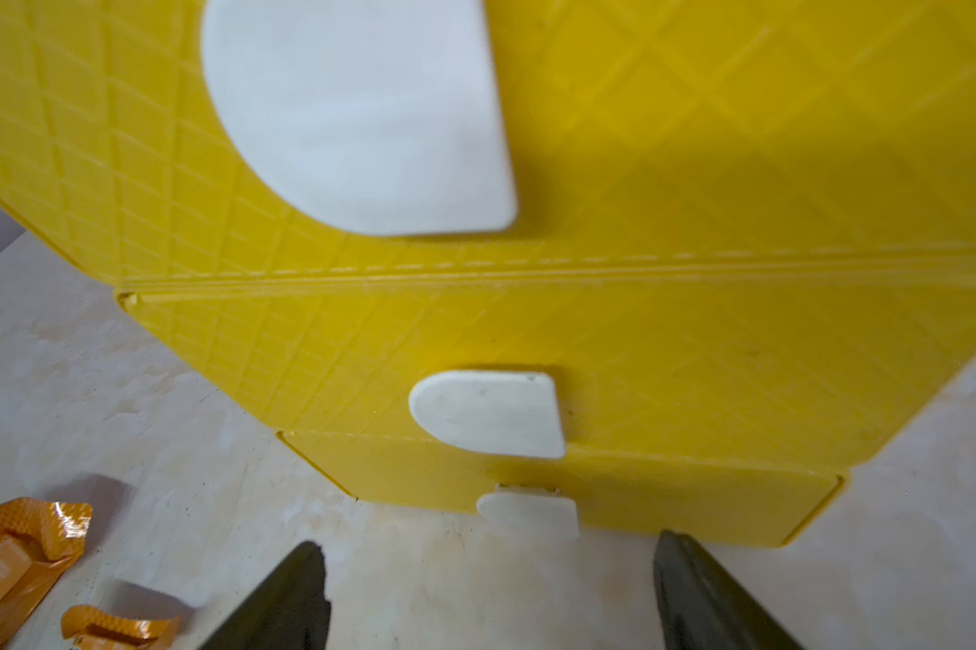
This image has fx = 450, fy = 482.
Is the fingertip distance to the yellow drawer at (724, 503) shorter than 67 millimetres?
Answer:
no
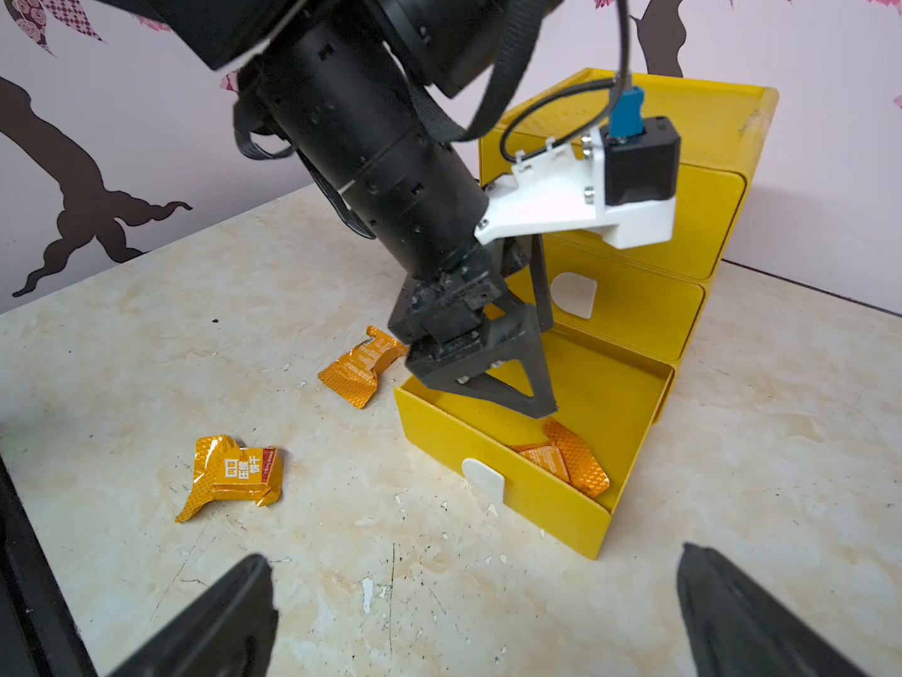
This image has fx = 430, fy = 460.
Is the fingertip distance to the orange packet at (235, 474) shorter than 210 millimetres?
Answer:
no
